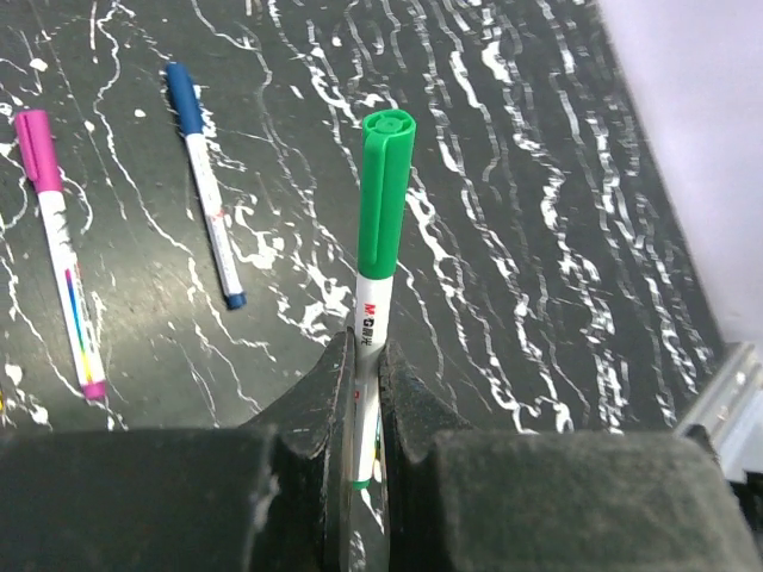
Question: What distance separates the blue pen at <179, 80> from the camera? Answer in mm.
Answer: Approximately 261mm.

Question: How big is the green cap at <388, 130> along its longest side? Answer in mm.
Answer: Approximately 42mm.

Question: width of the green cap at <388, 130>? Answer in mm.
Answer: Approximately 10mm.

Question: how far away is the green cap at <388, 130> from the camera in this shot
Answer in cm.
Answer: Approximately 10.5cm.

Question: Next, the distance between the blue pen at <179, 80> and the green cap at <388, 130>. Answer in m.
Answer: Approximately 0.208m.

